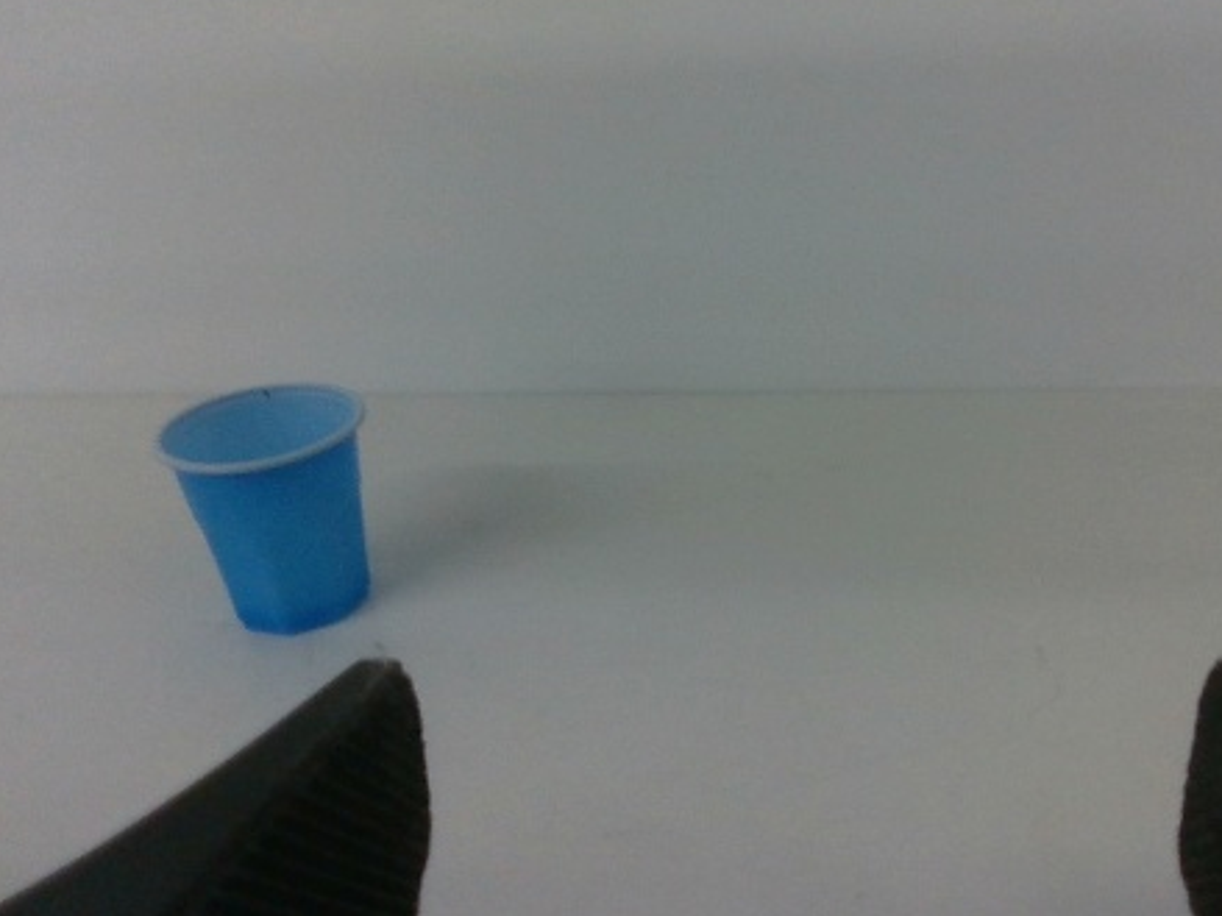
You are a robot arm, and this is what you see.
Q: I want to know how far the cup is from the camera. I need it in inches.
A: 17.5 inches.
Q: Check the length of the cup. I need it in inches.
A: 3.8 inches.
